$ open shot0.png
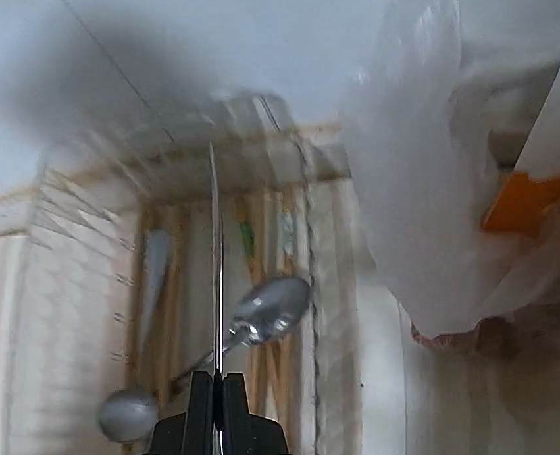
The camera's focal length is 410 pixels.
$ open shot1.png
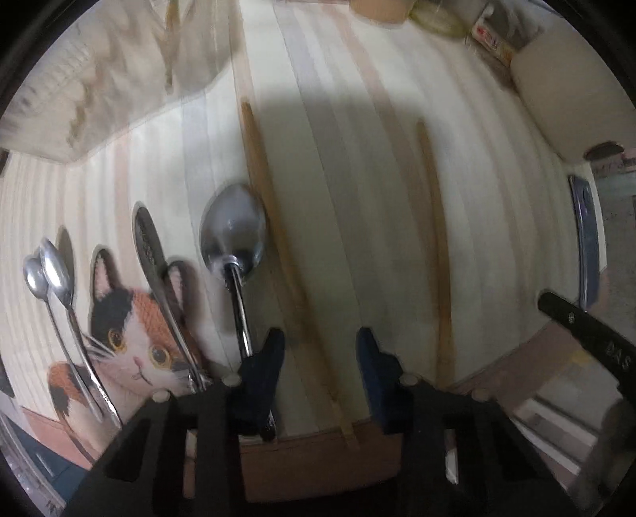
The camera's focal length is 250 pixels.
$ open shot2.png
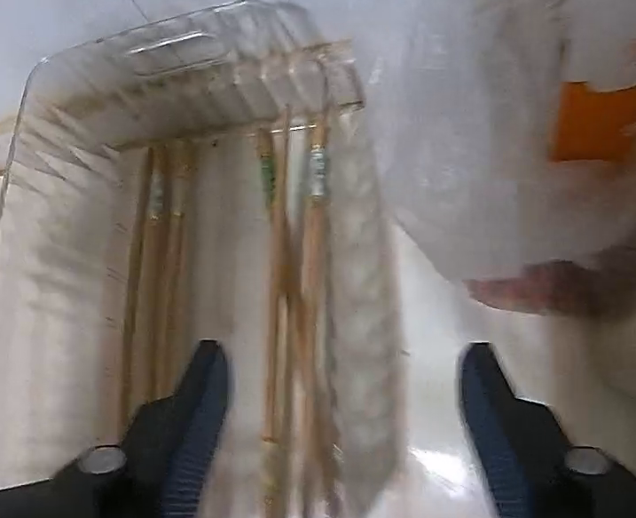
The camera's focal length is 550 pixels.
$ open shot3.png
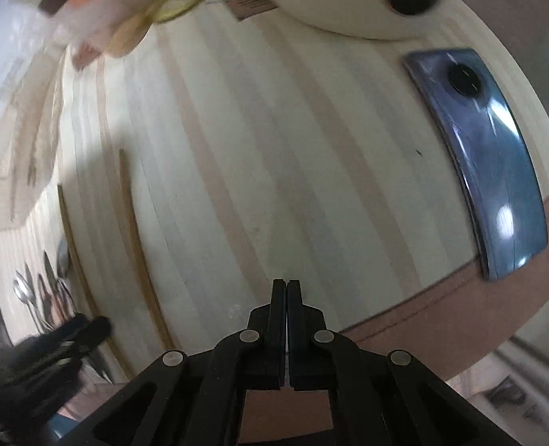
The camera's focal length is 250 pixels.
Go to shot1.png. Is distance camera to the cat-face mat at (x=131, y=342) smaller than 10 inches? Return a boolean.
true

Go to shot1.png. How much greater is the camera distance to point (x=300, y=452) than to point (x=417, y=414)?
Looks like 2.8 inches.

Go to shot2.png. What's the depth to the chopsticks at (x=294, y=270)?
11.9 inches from the camera.

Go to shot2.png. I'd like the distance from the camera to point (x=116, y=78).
11.9 inches or so.

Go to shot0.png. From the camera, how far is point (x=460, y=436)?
Approximately 8.4 inches.

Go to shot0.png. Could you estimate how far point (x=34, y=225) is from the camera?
Roughly 13.3 inches.

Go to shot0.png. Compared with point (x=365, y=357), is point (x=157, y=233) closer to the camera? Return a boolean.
false

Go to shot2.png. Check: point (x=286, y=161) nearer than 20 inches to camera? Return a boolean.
true

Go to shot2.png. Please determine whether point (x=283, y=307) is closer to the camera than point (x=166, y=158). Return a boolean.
true

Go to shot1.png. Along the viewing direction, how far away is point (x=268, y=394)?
Looks like 3.1 inches.

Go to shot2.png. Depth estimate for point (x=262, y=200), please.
12.6 inches, roughly.

